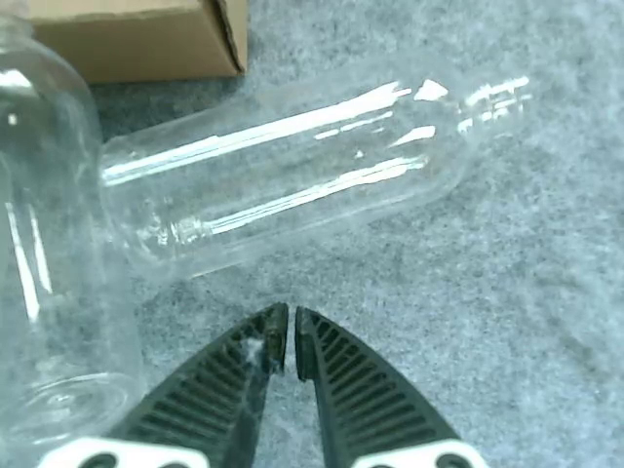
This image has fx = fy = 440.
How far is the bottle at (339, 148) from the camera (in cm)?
14.2
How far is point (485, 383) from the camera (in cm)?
13.1
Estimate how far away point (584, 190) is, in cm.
13.7
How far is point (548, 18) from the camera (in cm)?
14.5
